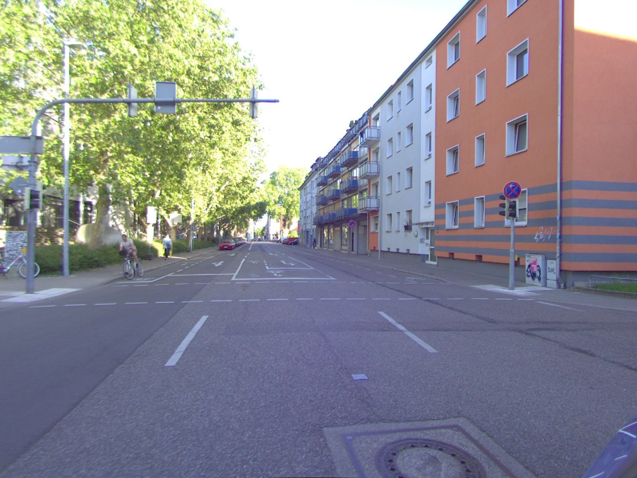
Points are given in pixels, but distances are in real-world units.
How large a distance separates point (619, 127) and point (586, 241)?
376 cm

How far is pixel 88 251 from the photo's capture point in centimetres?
1794

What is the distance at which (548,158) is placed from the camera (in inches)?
547

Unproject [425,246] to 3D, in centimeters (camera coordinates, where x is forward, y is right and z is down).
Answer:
(2443, 661, 44)

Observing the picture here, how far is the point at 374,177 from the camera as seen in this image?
1329 inches

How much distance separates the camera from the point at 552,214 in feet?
45.0

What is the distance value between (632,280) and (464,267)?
7617 millimetres

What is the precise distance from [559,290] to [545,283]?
1.36 m

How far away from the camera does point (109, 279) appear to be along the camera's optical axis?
1461cm

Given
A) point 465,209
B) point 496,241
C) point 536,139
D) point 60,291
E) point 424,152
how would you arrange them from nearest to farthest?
point 60,291 → point 536,139 → point 496,241 → point 465,209 → point 424,152

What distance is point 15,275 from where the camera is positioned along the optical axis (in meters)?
14.2

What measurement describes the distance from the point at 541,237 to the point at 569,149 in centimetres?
302

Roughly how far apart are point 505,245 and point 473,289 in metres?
4.45

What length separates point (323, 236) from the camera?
5881cm

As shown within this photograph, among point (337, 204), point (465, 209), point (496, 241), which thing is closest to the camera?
point (496, 241)

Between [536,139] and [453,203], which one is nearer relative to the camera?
[536,139]

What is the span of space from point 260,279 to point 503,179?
1062cm

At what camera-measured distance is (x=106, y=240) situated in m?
22.4

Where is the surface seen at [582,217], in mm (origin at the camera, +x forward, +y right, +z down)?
(12765, 8455, -663)

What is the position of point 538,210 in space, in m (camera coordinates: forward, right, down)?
(14.40, 7.96, -0.98)

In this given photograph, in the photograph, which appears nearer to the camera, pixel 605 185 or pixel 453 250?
pixel 605 185

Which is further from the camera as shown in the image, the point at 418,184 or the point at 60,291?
the point at 418,184

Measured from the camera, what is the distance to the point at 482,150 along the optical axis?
59.8 feet
